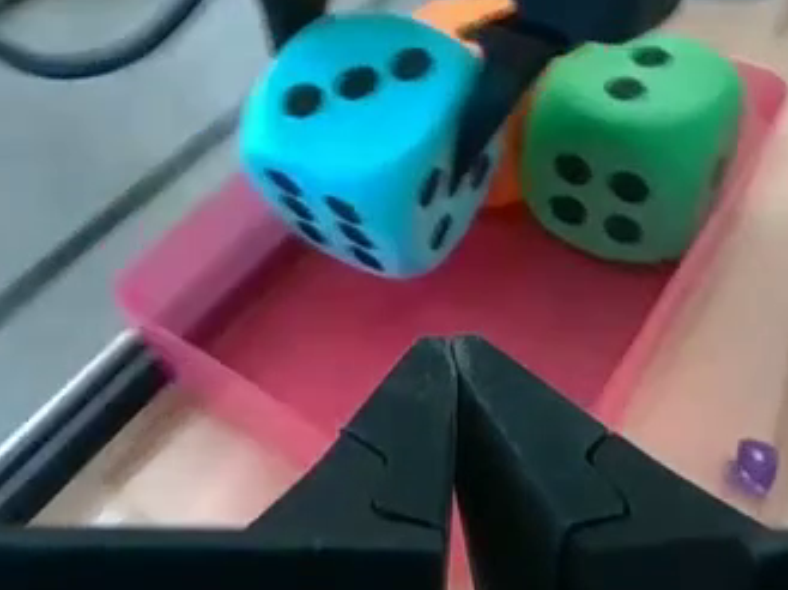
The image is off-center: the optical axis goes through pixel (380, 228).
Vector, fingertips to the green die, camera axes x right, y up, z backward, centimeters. (9.6, 7.1, -21.0)
